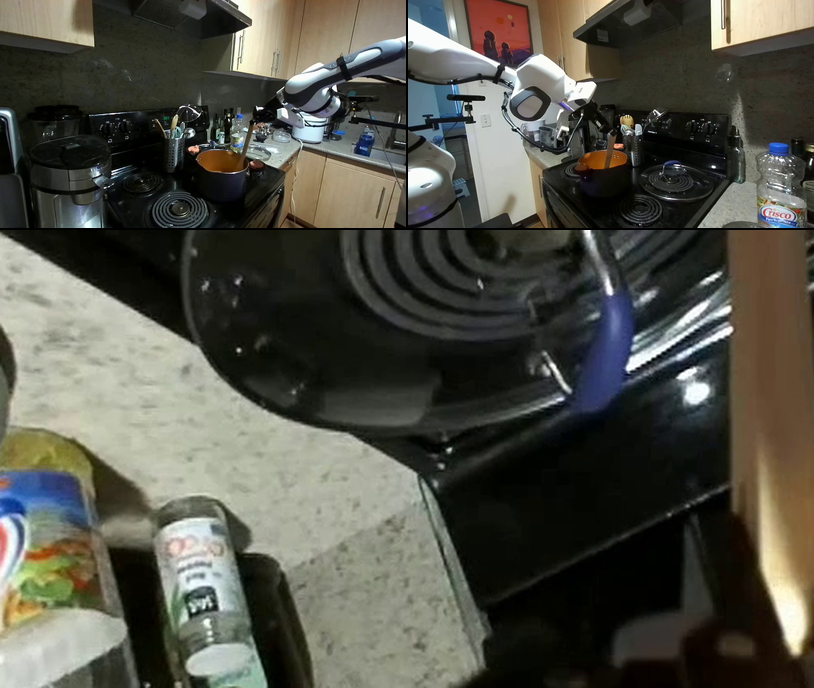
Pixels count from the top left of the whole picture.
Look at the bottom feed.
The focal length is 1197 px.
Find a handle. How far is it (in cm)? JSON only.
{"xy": [770, 281], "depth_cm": 16.1}
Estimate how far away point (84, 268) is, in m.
0.459
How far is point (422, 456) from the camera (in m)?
0.685
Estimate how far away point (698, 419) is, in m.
0.670
